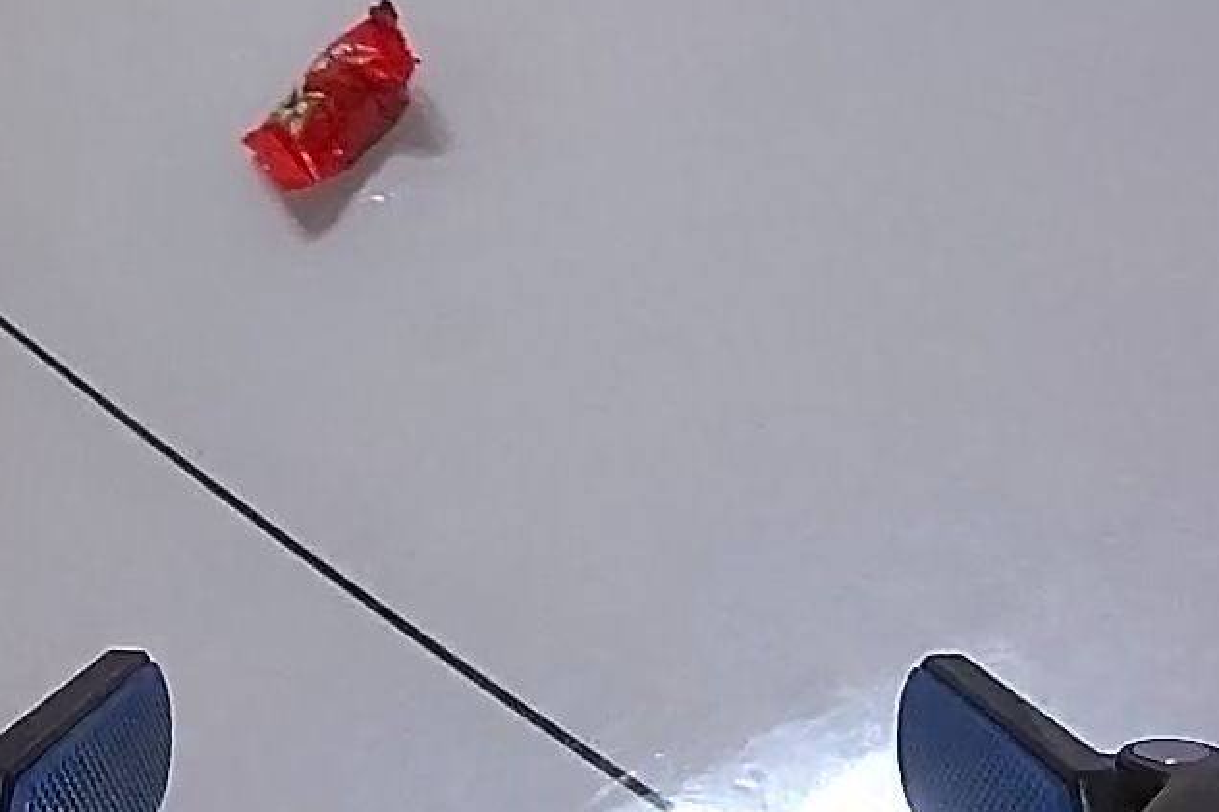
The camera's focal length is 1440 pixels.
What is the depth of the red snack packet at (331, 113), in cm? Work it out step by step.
Real size ≈ 3.9 cm
Edge pixels: (268, 177), (406, 40)
Size in pixels = √((406 - 268)² + (177 - 40)²) = 194 px
Distance = focal length × real size / size in pixels = 1440 × 3.9 / 194 = 28.9 cm
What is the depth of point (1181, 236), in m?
0.236
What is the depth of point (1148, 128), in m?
0.252
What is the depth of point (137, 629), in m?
0.242
